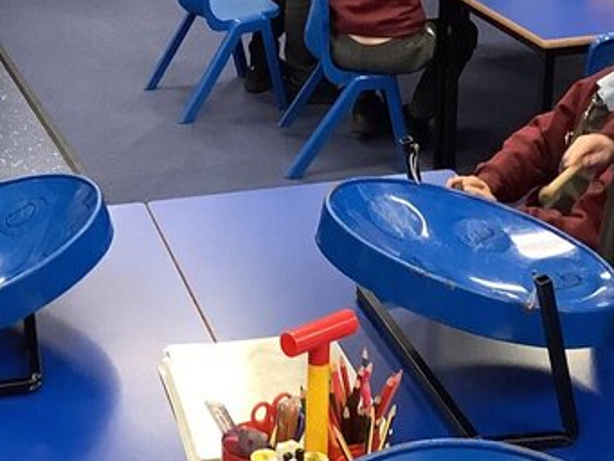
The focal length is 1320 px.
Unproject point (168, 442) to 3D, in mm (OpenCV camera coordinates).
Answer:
(-172, 262, 1641)

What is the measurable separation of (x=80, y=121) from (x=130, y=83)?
414mm

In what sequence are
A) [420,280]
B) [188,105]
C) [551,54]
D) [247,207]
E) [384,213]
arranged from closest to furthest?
[420,280] < [384,213] < [247,207] < [551,54] < [188,105]

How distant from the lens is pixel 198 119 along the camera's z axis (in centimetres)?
456

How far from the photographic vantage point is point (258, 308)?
193 centimetres

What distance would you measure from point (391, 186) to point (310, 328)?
574 mm

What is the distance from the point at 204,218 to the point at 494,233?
0.54 metres

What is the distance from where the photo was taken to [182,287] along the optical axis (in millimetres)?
2000

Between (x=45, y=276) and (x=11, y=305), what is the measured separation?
0.06 m

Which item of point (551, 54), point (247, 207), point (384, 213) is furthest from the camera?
point (551, 54)

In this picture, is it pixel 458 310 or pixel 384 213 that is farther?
pixel 384 213

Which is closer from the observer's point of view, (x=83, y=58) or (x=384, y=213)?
(x=384, y=213)

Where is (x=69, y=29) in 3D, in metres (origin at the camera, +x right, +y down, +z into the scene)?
(-0.99, -0.83, 5.43)

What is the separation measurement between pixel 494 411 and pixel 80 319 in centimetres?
61

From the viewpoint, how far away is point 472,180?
218 centimetres

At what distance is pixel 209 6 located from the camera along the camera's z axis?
14.5ft

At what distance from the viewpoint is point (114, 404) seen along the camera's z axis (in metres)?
1.71

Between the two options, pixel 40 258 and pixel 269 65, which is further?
pixel 269 65

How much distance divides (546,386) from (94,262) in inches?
24.2

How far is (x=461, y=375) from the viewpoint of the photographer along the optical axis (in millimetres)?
1781

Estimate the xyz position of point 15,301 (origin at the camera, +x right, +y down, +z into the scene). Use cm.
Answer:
(-37, 9, 167)

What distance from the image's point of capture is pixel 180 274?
2.04 m

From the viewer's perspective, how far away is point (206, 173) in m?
4.13
